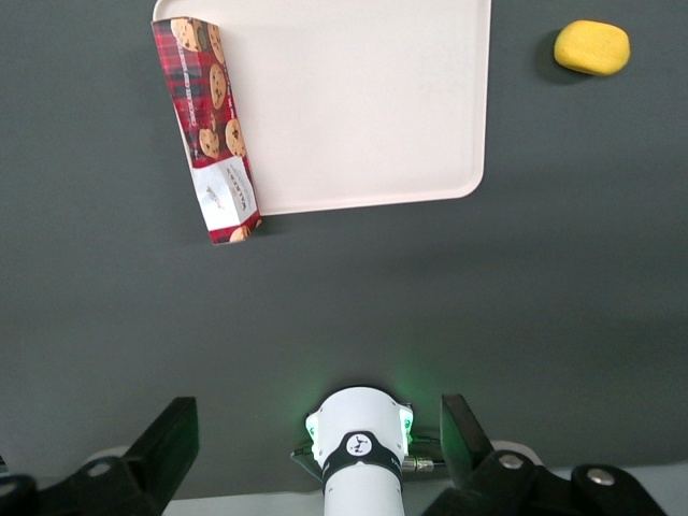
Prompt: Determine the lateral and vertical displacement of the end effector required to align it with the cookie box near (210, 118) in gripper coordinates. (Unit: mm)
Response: Left 135 mm and up 159 mm.

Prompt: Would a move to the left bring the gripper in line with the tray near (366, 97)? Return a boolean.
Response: False

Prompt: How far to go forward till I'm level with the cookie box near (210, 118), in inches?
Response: About 12.6 in.

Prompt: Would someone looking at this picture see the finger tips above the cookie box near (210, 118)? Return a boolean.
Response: False.

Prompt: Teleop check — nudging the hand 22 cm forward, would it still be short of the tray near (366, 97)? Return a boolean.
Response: True

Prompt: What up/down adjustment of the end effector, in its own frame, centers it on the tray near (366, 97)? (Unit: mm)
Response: Up 195 mm.

